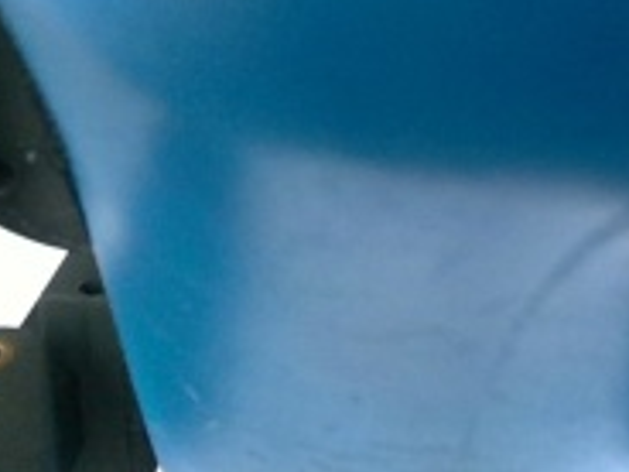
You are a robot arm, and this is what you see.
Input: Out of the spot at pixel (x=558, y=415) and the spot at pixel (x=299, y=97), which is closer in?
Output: The spot at pixel (x=299, y=97)
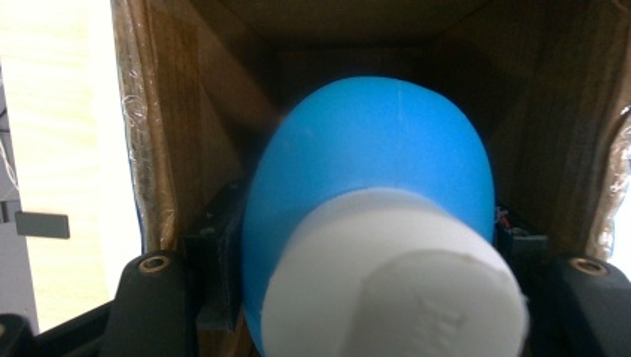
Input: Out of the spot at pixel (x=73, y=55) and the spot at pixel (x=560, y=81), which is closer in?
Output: The spot at pixel (x=560, y=81)
